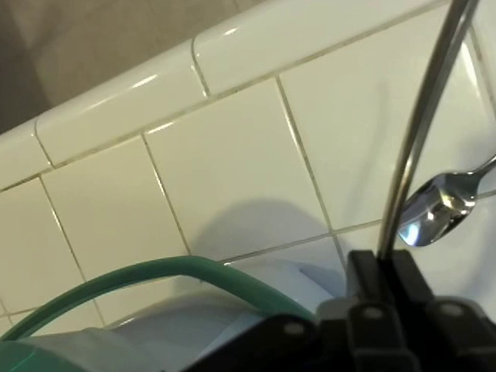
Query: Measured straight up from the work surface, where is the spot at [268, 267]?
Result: 0.000 m
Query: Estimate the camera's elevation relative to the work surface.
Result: 0.322 m
